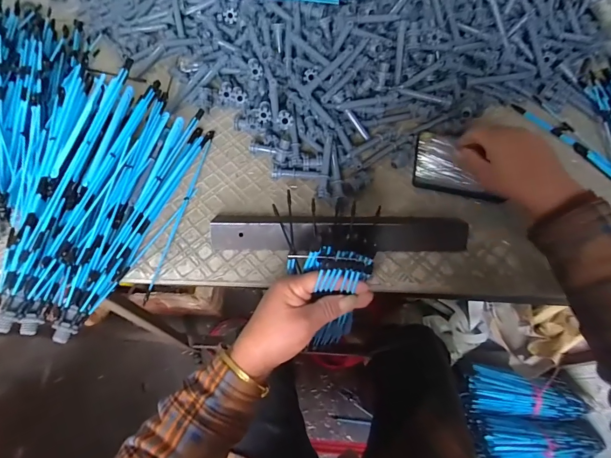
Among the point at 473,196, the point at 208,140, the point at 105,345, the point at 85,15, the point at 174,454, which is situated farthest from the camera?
the point at 105,345

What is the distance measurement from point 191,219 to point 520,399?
87.6cm

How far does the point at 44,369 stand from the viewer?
1.08 meters

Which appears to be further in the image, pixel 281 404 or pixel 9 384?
pixel 9 384

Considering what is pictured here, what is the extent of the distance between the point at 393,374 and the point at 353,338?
45.6cm

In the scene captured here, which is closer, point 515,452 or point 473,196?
point 473,196

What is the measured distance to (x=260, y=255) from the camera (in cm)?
44.2

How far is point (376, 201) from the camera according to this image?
483 mm

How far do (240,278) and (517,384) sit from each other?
2.617 feet

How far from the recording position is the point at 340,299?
33.5 centimetres

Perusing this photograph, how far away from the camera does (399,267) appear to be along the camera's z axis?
1.435 ft

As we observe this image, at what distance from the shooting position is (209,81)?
554 mm

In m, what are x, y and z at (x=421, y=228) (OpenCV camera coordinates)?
(0.148, 0.000, 0.456)

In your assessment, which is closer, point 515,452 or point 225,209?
point 225,209

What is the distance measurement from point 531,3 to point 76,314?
79.0 cm

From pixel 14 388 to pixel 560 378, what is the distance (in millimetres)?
1519

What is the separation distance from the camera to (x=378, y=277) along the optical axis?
16.91 inches

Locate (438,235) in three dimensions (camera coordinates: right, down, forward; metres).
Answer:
(0.170, 0.008, 0.453)

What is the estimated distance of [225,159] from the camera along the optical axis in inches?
20.07

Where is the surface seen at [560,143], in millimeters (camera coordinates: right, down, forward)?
(367, -123, 512)

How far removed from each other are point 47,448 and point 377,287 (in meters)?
1.10

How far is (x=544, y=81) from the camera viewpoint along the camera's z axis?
22.02 inches

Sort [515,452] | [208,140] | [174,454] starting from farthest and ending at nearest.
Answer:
[515,452]
[208,140]
[174,454]
